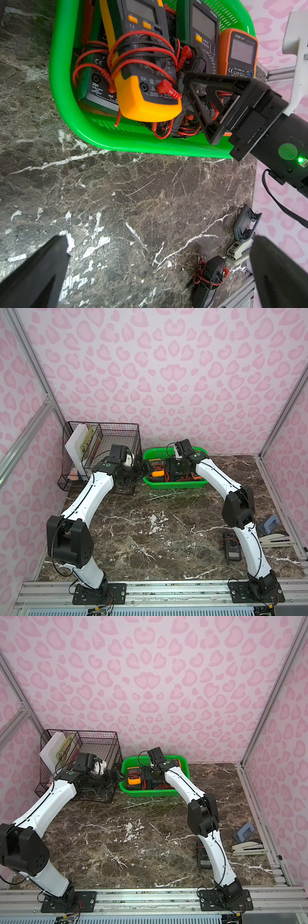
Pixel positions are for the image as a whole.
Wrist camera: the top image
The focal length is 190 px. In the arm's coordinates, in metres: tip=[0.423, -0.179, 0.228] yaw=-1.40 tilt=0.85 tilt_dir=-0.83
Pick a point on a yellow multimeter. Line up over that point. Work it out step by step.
Yellow multimeter: pixel (141, 55)
Where the gripper would land: (46, 173)
Gap right in the picture ≈ 0.044 m
Gap up in the picture ≈ 0.114 m
Picture right, in the arm's axes = (cos(yaw), sin(yaw)) = (cos(-1.40), sin(-1.40)) = (0.170, -0.985)
Picture up, in the arm's axes = (-sin(yaw), cos(yaw)) = (0.985, 0.170)
Move = gap right * picture right + gap up * picture up = 0.044 * (0.170, -0.985) + 0.114 * (0.985, 0.170) = (0.120, -0.024) m
New position = tip + move = (0.423, -0.179) + (0.120, -0.024) = (0.543, -0.203) m
Distance to move = sqrt(0.120^2 + (-0.024)^2) = 0.122 m
Lined up before moving (within 0.02 m)? 0.122 >= 0.02, so no
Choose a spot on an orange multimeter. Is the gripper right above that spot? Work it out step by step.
Orange multimeter: pixel (238, 52)
Where the gripper would land: (46, 173)
Gap right in the picture ≈ 0.274 m
Gap up in the picture ≈ 0.177 m
Picture right, in the arm's axes = (cos(yaw), sin(yaw)) = (cos(-1.40), sin(-1.40)) = (0.170, -0.985)
Picture up, in the arm's axes = (-sin(yaw), cos(yaw)) = (0.985, 0.170)
Move = gap right * picture right + gap up * picture up = 0.274 * (0.170, -0.985) + 0.177 * (0.985, 0.170) = (0.221, -0.240) m
New position = tip + move = (0.423, -0.179) + (0.221, -0.240) = (0.644, -0.419) m
Distance to move = sqrt(0.221^2 + (-0.240)^2) = 0.326 m
Lined up (within 0.02 m)? 0.326 >= 0.02, so no
